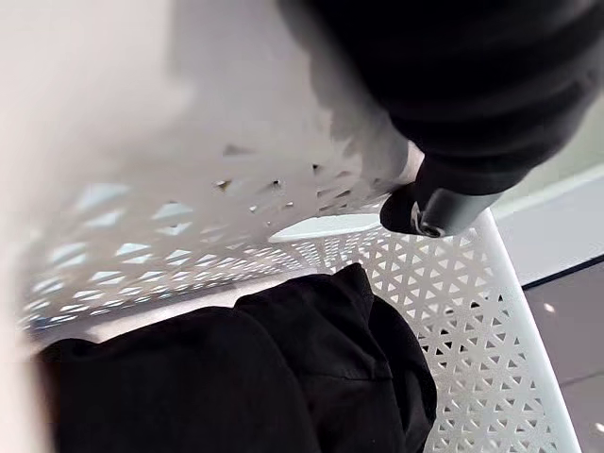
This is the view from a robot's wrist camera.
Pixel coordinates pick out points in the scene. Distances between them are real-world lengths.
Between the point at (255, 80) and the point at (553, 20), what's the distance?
Estimated: 4.2 centimeters.
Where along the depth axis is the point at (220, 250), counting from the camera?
Looks like 12.2 centimeters.
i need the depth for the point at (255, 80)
I'd say 4.6 centimeters.
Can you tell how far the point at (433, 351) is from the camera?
Roughly 21.8 centimeters from the viewpoint.
